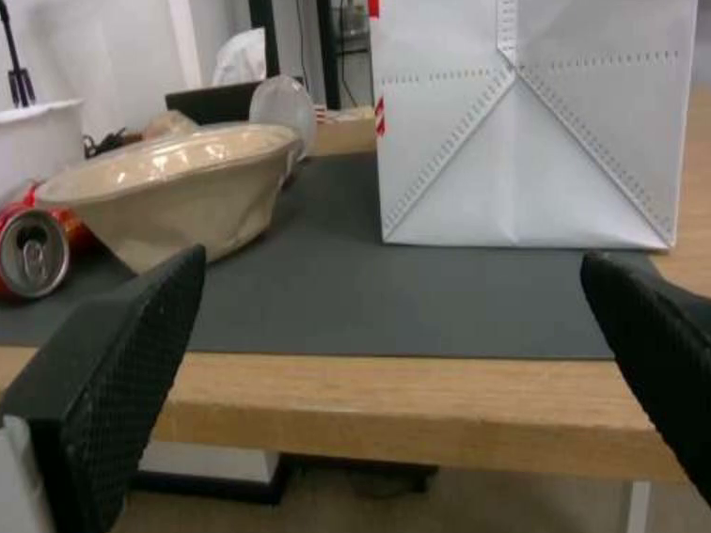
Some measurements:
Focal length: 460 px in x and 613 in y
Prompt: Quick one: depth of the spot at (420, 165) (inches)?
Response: It's about 12.6 inches away.

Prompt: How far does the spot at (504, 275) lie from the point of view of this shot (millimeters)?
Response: I'd estimate 277 millimeters.

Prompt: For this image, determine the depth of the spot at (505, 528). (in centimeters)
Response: It's 104.3 centimeters away.

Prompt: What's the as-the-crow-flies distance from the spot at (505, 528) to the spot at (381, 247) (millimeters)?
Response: approx 897 millimeters

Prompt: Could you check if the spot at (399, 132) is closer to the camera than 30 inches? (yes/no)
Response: Yes

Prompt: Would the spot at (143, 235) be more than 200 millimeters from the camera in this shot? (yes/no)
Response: Yes

